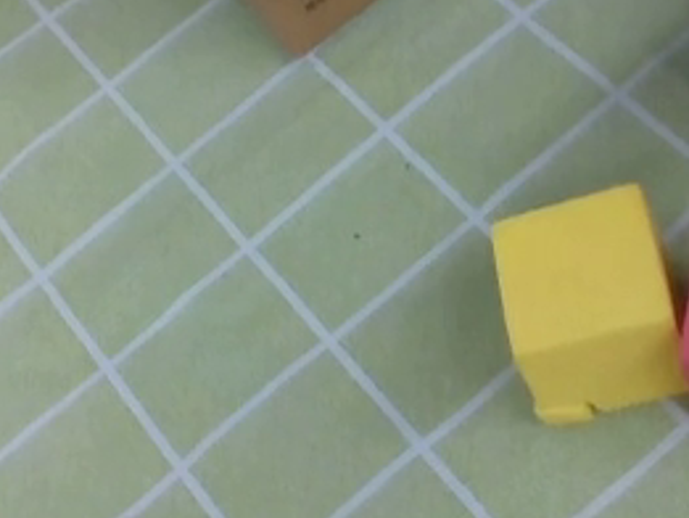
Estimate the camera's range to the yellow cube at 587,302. approximately 338 mm
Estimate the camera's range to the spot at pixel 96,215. approximately 447 mm
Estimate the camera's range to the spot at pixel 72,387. approximately 419 mm
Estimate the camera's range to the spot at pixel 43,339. approximately 431 mm
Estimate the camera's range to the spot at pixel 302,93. approximately 443 mm
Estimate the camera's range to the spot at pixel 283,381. approximately 397 mm
